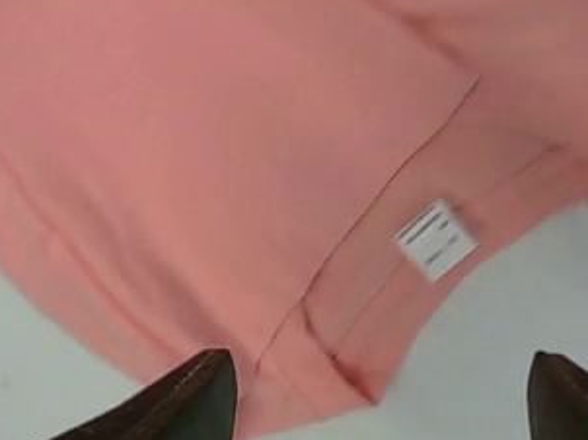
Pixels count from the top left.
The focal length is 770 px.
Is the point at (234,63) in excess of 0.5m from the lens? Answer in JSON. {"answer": false}
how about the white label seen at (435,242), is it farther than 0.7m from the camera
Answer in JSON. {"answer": false}
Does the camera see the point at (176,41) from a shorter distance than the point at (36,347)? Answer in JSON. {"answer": true}
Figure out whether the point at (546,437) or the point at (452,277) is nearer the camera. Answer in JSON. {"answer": "point at (546,437)"}
